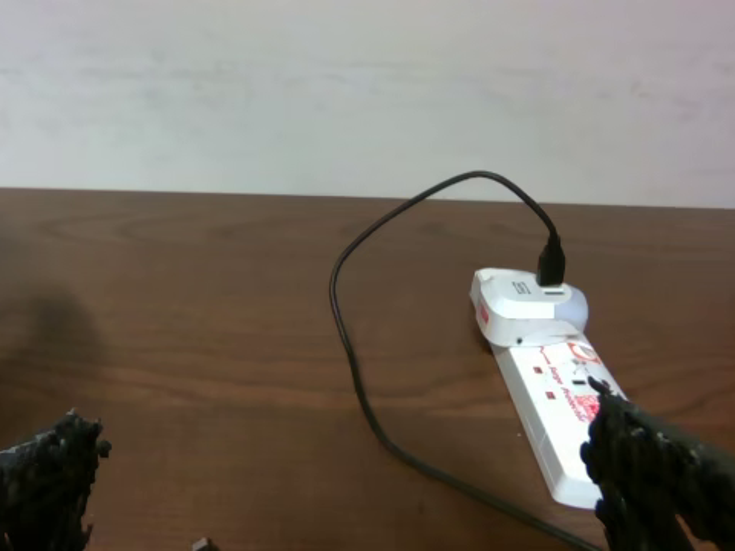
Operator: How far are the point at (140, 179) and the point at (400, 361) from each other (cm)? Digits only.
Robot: 41.0
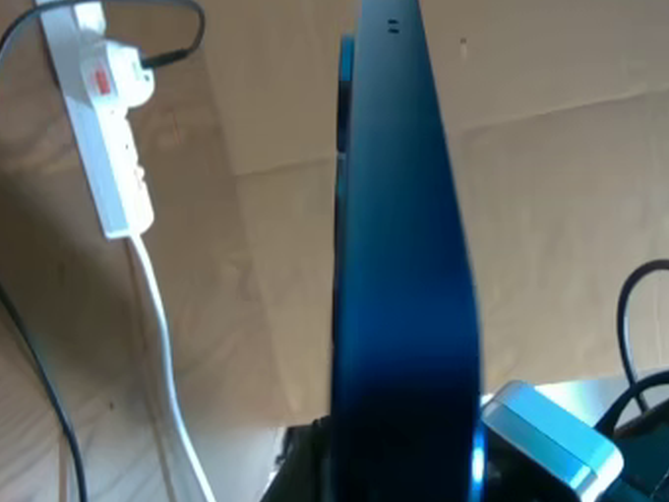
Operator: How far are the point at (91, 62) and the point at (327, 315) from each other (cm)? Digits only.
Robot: 60.6
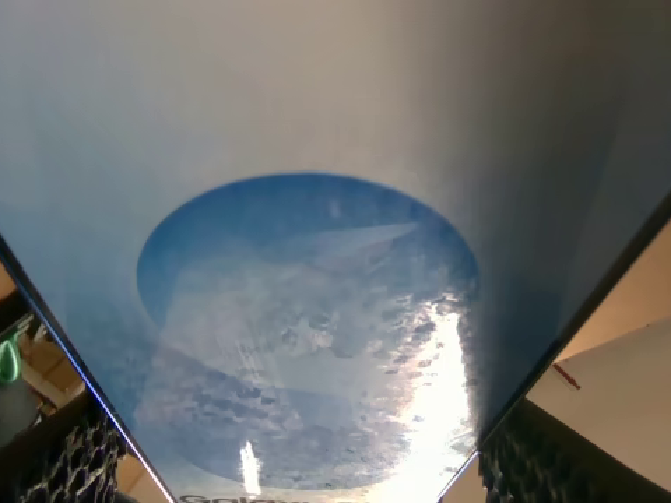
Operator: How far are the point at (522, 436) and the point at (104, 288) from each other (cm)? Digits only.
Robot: 7.2
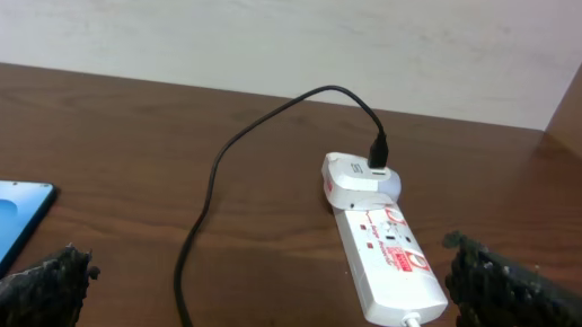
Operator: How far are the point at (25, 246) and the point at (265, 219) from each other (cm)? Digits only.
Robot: 20.2
